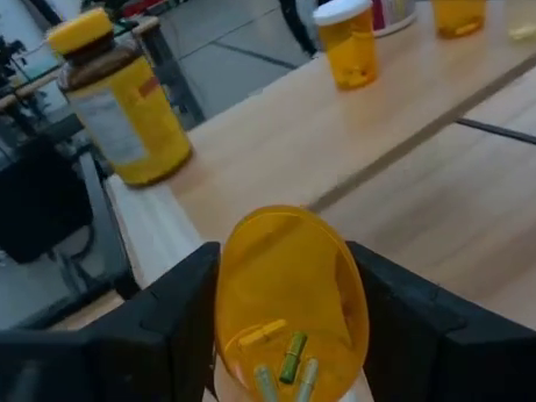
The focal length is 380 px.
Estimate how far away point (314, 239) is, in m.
0.095
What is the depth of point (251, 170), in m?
0.285
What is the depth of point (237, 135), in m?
0.338
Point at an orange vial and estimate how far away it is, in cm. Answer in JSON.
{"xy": [287, 303], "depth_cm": 9.2}
